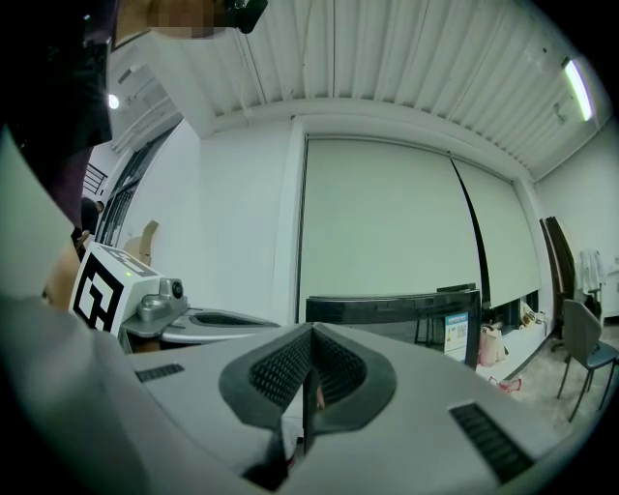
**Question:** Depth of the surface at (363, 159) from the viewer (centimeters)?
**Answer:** 124.0 centimeters

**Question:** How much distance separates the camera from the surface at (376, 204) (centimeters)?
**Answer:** 110.8 centimeters

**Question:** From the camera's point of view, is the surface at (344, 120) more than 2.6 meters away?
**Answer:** No

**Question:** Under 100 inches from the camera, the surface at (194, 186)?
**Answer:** Yes

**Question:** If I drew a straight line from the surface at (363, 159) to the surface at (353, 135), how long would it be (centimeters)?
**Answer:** 35.9 centimeters

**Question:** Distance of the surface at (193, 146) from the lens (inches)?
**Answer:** 48.8 inches

